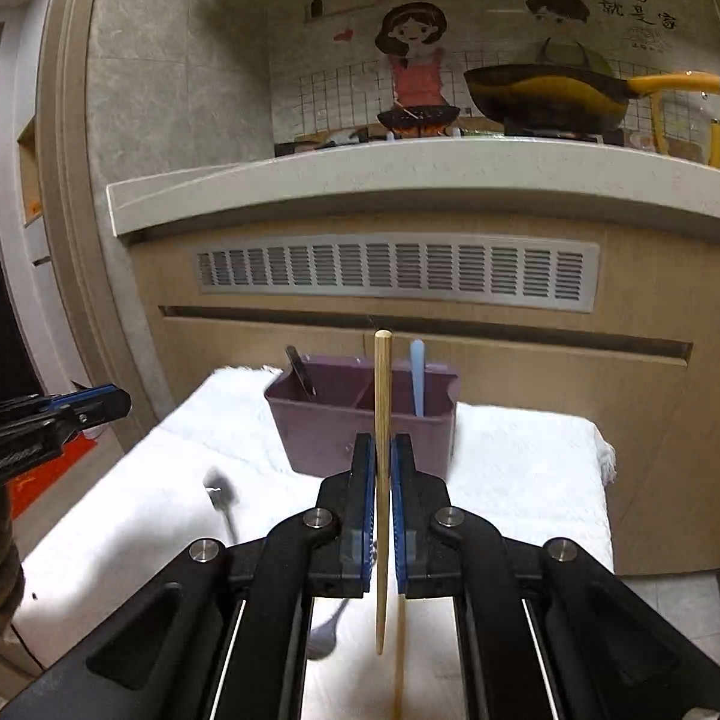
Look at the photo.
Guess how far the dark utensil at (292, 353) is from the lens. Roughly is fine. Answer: 41cm
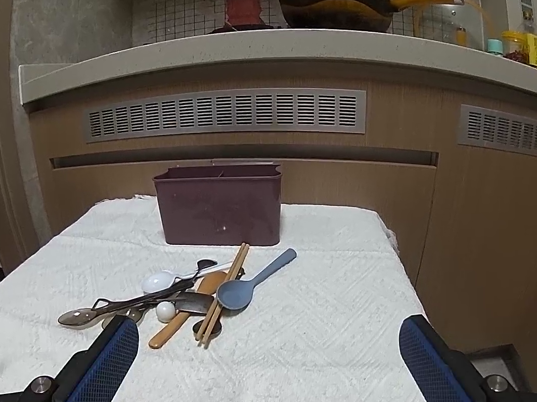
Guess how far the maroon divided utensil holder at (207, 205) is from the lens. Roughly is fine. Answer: 44cm
